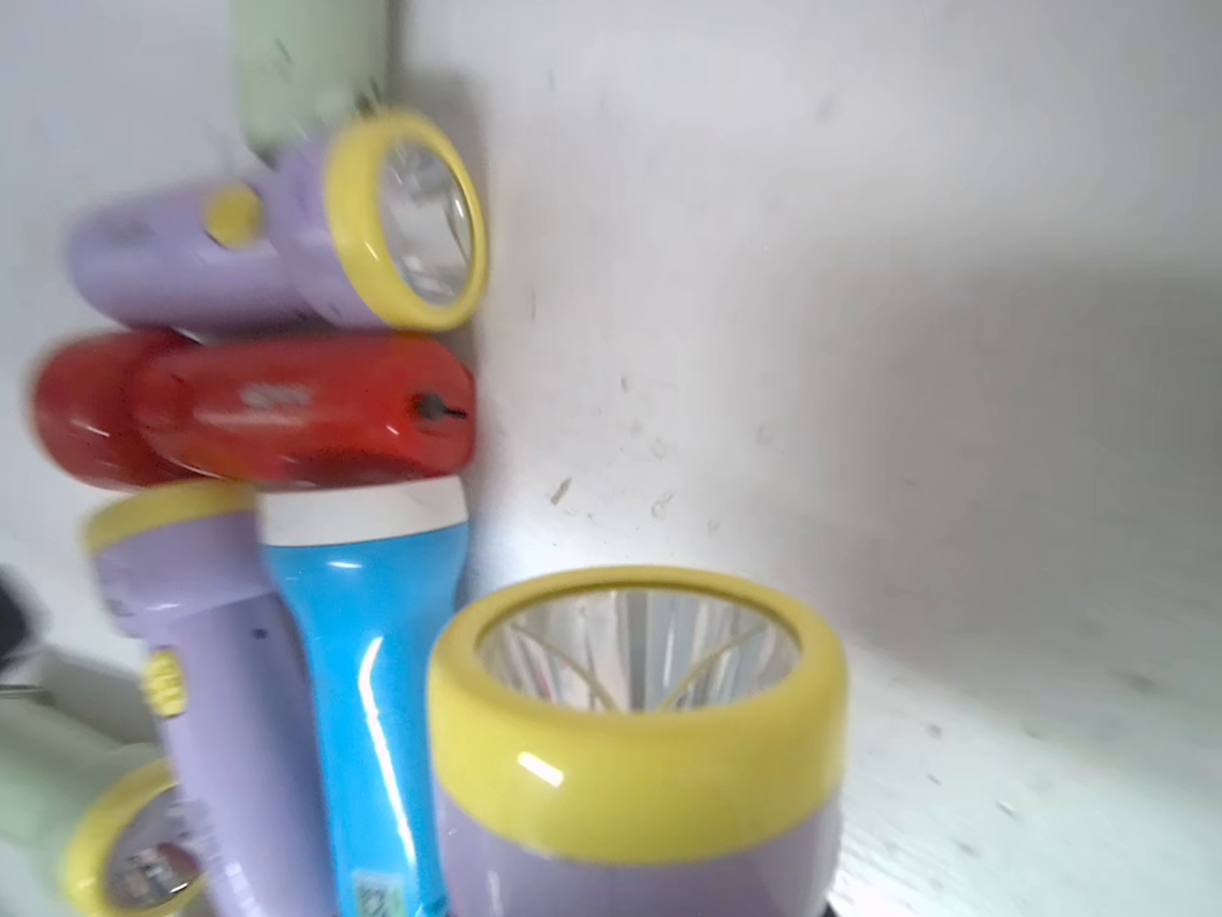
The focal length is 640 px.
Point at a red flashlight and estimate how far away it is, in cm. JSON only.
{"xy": [335, 409], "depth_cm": 14.8}
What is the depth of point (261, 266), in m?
0.154
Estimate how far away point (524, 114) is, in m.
0.165
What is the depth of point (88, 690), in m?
0.240
